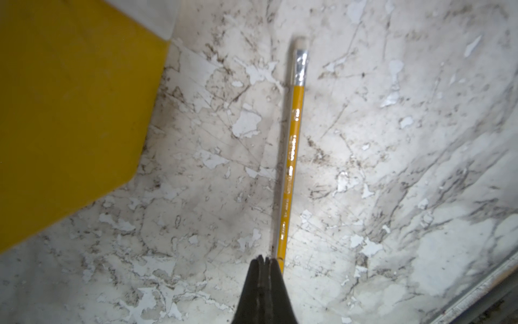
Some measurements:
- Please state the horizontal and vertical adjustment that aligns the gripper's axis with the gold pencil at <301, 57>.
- The in-plane displacement from the gripper axis to the gold pencil at <301, 57> amounts to 2.0 centimeters to the right and 9.2 centimeters up.
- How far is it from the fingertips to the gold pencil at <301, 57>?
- Measured at the fingertips, my distance to the gold pencil at <301, 57> is 10.2 centimeters.
